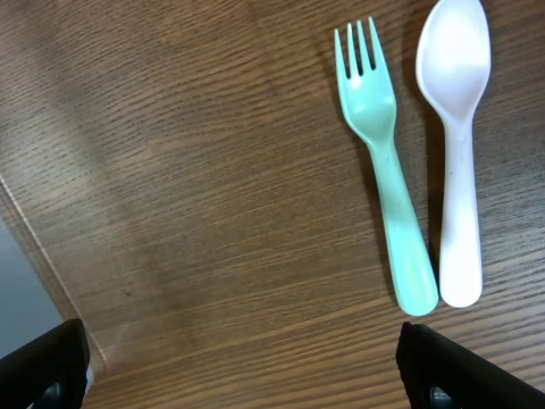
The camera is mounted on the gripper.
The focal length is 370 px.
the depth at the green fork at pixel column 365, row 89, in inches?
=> 7.0 inches.
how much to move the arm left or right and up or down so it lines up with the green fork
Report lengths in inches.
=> Right by 2.1 inches; up by 1.9 inches.
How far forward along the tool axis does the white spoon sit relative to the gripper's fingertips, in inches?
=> 4.3 inches.
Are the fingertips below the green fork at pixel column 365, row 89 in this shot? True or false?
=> True.
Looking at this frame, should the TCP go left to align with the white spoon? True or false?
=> False.
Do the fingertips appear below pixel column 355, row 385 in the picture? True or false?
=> False.
